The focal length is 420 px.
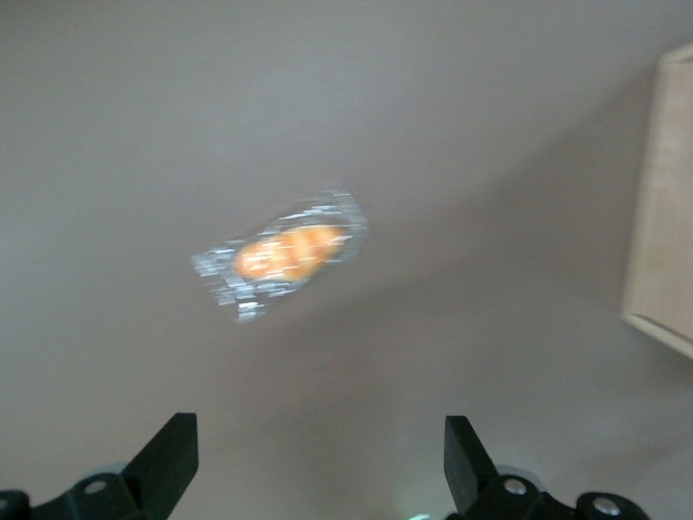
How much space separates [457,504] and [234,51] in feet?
1.63

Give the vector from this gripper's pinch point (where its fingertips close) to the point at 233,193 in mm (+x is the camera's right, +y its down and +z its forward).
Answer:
(-130, -141, 350)

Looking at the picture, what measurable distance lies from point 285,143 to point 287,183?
0.155 ft

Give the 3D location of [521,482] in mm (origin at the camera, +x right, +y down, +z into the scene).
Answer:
(41, 52, 100)

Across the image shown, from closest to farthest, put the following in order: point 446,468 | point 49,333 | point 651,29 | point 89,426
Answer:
point 446,468, point 651,29, point 49,333, point 89,426

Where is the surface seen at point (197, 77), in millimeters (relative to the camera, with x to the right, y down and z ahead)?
(-174, -216, 479)

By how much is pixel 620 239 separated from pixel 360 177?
35.5cm

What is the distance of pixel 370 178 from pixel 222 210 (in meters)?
0.19

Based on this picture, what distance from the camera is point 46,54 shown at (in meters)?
0.47

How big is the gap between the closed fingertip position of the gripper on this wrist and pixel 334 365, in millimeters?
419

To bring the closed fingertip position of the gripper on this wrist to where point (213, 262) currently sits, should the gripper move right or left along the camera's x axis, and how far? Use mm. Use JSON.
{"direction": "left", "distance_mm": 160}

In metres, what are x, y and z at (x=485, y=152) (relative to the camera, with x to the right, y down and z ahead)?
(0.167, -0.140, 0.515)

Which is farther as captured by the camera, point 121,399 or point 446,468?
point 121,399

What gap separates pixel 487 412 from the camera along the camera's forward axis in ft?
1.98

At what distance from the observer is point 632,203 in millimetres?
539

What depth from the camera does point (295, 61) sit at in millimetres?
480

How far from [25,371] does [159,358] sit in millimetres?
179

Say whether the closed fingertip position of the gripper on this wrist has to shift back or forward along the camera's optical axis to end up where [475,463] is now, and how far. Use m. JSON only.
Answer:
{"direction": "back", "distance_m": 0.051}

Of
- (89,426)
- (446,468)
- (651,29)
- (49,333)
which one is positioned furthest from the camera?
(89,426)

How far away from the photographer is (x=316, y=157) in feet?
1.66

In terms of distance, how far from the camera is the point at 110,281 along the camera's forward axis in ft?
1.75

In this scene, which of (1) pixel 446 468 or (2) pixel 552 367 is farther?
(2) pixel 552 367

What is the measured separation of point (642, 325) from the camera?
531 mm

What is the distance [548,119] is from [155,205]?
0.49 m

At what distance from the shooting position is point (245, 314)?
54.9 centimetres

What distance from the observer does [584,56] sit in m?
0.49

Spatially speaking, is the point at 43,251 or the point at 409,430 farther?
the point at 409,430
